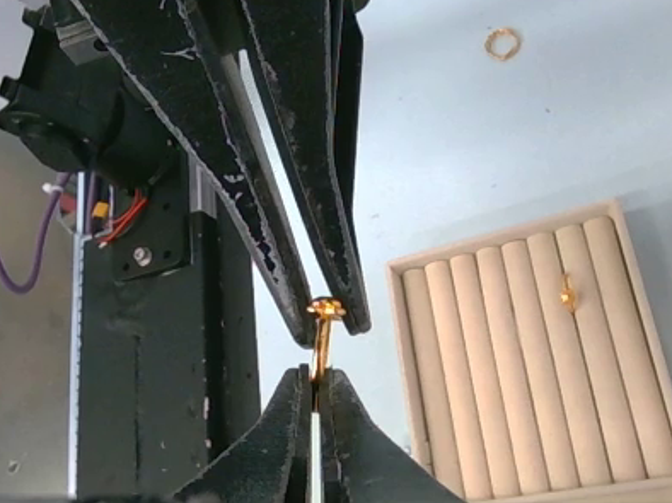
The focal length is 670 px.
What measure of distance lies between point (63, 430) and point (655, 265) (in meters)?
0.426

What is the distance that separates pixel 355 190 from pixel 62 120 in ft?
0.634

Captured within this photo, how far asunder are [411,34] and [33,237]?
1.198 feet

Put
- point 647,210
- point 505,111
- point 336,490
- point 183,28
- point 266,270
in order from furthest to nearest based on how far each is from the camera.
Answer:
point 505,111 > point 647,210 > point 266,270 > point 183,28 > point 336,490

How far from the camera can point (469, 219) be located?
415mm

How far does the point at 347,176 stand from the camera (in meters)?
0.158

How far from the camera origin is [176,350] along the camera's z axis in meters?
0.475

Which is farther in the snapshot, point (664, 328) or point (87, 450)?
point (87, 450)

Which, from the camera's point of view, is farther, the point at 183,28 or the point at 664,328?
the point at 664,328

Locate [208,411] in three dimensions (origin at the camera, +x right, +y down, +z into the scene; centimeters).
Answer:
(-8.7, 11.0, 44.9)

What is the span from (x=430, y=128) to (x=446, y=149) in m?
0.020

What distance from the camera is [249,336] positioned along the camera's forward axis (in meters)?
0.462

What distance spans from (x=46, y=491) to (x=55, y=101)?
288 millimetres

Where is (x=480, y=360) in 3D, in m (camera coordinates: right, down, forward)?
(0.080, 0.061, 0.369)

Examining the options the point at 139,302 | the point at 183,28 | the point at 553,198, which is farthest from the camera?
the point at 139,302

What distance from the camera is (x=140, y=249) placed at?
505mm

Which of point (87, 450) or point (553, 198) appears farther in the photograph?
point (87, 450)

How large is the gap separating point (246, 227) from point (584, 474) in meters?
0.268

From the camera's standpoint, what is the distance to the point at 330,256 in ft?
0.455

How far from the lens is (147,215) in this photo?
520 mm

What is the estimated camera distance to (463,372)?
14.62 inches

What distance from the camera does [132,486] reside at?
453 millimetres

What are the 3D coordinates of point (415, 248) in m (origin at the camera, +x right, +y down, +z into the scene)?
(0.050, -0.001, 0.424)
